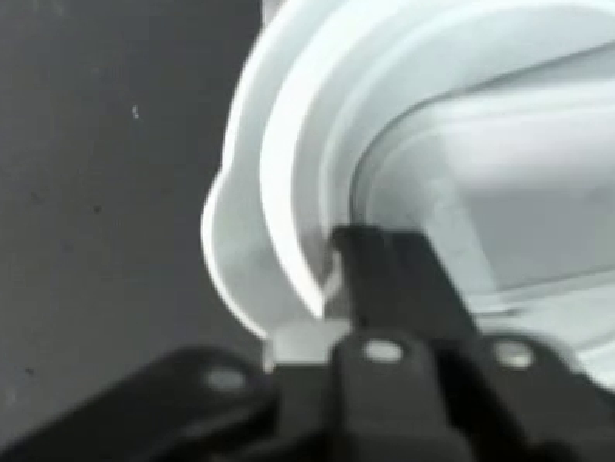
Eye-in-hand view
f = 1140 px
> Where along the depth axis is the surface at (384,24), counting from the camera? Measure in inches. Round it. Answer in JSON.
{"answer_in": 6}
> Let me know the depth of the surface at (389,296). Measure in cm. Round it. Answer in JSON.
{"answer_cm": 15}
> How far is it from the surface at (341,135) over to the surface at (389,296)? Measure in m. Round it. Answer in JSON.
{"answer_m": 0.03}
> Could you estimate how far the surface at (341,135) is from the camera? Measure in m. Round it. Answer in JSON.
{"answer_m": 0.17}
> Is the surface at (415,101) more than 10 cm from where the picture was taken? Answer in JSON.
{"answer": true}
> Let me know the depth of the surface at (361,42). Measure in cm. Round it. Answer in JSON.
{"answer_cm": 16}
